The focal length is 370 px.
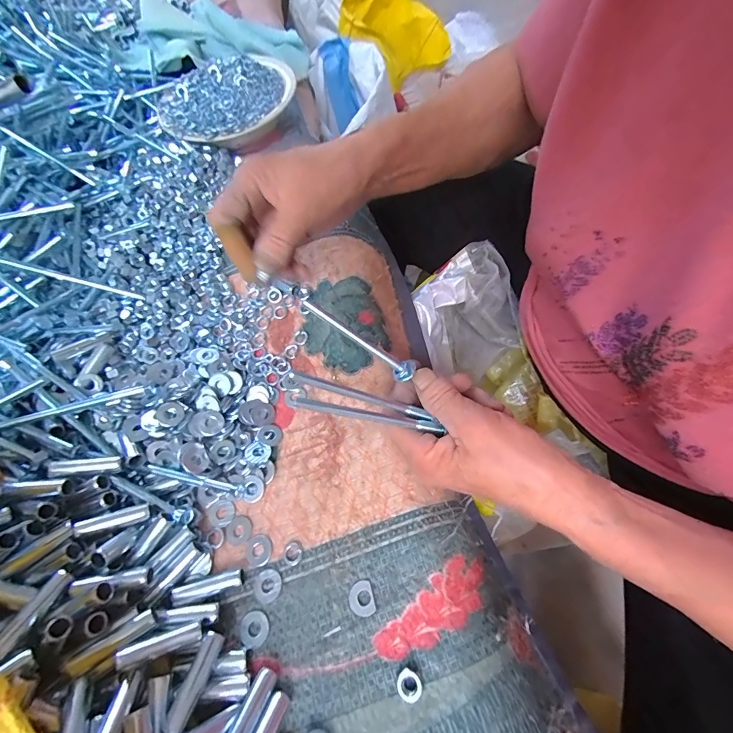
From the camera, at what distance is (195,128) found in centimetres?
42.8

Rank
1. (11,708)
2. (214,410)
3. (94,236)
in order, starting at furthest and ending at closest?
(94,236) → (214,410) → (11,708)

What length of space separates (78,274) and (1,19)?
0.445 m

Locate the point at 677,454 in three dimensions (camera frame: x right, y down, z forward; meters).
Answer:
(0.184, 0.052, 0.220)

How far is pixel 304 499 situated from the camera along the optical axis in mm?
262

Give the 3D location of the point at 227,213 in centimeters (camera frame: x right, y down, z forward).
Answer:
(-9.7, -10.7, 25.9)

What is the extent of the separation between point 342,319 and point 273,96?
0.329m

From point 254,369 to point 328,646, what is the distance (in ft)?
0.668

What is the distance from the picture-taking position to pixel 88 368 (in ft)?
0.980

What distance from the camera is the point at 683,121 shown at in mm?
178

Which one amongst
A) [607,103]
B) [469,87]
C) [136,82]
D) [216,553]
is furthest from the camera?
[136,82]

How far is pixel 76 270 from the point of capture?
1.190 ft

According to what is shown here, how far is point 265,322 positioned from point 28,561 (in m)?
0.226

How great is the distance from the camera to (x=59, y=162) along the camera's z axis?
38.2cm

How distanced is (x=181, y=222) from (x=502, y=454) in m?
0.390

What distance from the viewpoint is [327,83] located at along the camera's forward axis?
788 millimetres

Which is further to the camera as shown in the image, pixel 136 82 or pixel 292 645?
pixel 136 82

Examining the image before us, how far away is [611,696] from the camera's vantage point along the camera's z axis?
508 mm

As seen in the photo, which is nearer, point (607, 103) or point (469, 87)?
point (607, 103)

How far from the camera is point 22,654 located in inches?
7.61

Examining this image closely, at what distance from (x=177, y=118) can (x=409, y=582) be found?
1.733ft

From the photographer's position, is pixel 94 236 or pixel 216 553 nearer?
pixel 216 553

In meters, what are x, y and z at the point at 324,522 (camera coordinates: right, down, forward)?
(-0.028, 0.105, 0.252)
